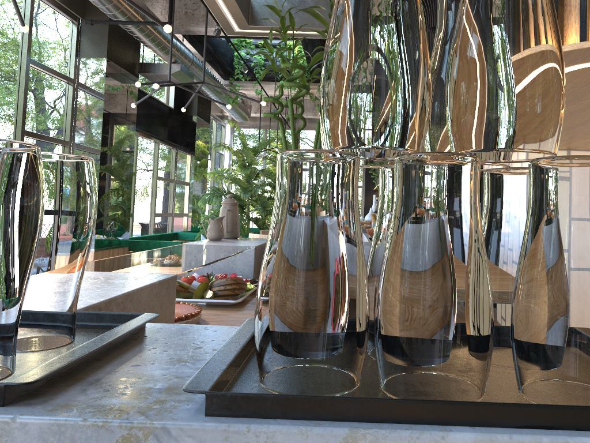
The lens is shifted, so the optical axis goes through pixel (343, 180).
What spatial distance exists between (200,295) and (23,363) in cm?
117

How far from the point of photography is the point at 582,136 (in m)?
4.11

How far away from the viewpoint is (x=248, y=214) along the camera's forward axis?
10927mm

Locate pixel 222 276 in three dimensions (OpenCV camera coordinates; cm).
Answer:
(-43, 34, 180)

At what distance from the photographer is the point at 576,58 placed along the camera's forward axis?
6.97ft

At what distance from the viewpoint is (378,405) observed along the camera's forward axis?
0.38 m

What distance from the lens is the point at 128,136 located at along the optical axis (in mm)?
7474

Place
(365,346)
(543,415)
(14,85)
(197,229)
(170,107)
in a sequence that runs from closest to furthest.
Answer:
1. (543,415)
2. (365,346)
3. (14,85)
4. (170,107)
5. (197,229)

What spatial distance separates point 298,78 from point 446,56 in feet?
6.74

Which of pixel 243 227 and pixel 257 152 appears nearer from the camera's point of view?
pixel 243 227

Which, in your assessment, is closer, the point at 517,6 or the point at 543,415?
the point at 543,415

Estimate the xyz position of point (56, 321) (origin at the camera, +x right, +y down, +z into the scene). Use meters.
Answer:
(-0.30, 0.15, 0.54)

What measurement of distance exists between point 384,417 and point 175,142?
1055 cm

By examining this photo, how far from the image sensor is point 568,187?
43 centimetres

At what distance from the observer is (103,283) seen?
1013 mm

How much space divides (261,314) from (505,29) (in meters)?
0.32

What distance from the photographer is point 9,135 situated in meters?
5.52

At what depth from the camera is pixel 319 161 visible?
0.44 m

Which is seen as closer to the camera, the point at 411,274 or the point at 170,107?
the point at 411,274

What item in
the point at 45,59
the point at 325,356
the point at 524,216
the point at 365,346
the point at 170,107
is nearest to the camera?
the point at 325,356

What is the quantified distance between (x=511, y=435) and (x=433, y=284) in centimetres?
12

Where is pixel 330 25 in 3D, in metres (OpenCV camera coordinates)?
(-0.01, -0.14, 0.48)

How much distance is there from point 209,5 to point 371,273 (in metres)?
2.19
